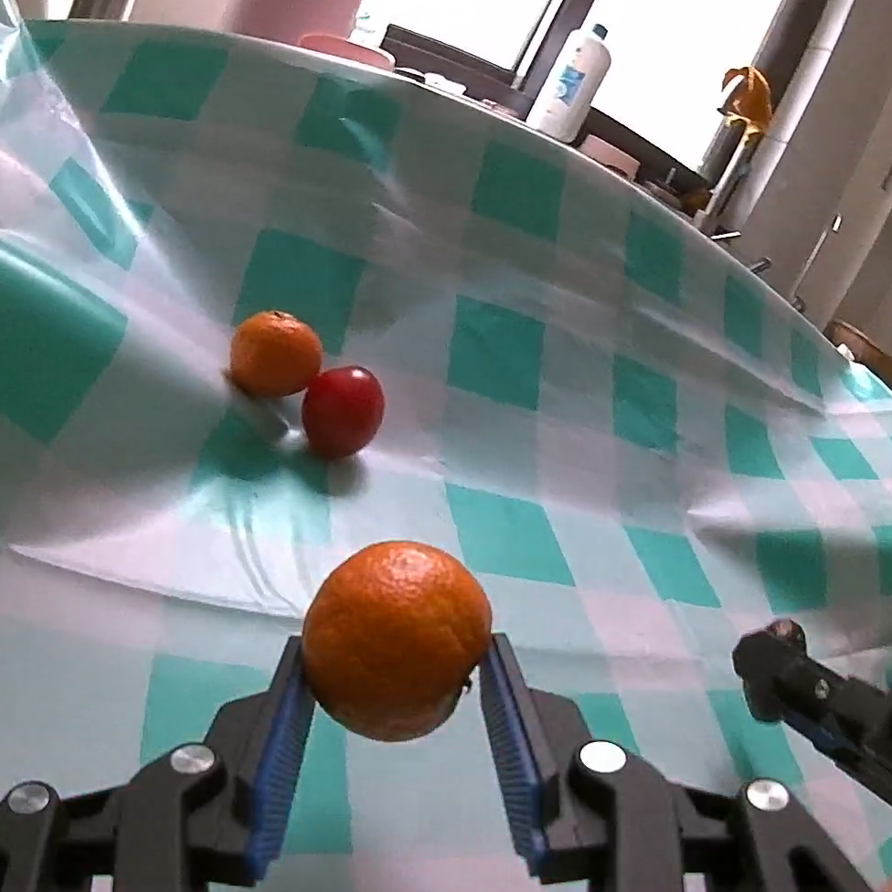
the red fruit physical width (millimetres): 36
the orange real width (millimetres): 34
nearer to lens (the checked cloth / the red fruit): checked cloth
